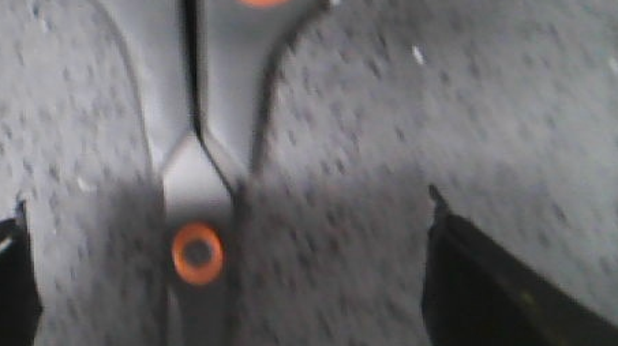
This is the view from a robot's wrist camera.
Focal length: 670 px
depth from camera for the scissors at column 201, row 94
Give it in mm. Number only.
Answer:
150
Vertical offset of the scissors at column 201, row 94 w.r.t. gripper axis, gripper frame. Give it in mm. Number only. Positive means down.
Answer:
-16
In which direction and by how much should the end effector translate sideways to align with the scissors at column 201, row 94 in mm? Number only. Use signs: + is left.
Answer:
+8
